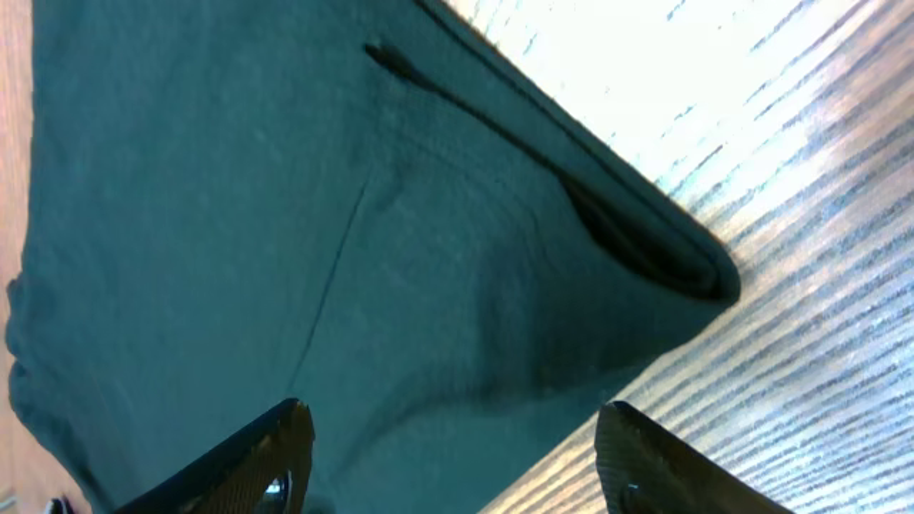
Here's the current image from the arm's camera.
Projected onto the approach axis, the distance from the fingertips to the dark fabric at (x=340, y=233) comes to 10 cm.
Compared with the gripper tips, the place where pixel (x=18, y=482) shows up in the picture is lower.
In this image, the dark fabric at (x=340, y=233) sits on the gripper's left.
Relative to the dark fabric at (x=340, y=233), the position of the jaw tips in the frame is lower.
